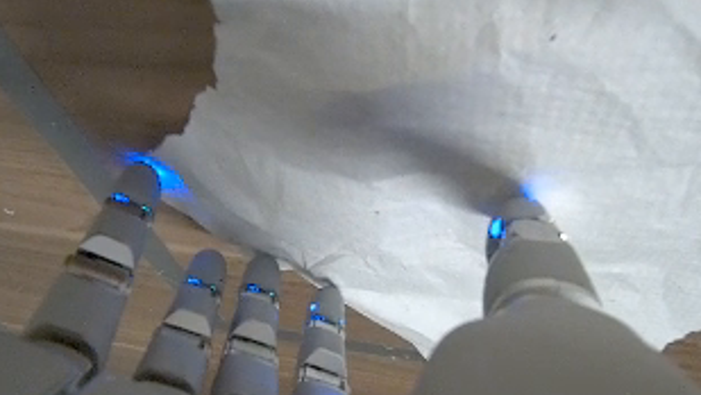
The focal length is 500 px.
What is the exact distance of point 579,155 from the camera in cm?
12.9

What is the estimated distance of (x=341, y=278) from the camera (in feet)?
0.63

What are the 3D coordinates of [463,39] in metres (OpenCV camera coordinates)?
(0.025, -0.031, 0.118)

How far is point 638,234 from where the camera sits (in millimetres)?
149

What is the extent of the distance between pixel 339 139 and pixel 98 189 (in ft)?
0.38

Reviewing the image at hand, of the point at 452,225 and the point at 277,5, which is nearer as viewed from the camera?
the point at 277,5

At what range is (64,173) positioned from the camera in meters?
0.20

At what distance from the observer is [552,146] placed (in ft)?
0.42

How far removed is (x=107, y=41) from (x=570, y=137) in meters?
0.12

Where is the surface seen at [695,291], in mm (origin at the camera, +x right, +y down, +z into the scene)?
(123, 32, 179)

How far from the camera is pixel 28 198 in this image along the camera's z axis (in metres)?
0.22

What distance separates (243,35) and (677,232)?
131 mm

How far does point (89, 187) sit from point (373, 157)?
0.13 m

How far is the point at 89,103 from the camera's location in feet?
0.54

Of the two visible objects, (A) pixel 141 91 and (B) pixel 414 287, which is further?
(B) pixel 414 287

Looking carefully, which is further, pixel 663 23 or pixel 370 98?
pixel 370 98

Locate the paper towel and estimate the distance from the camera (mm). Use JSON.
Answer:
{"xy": [602, 51], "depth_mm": 113}

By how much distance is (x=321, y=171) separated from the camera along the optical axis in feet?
0.50
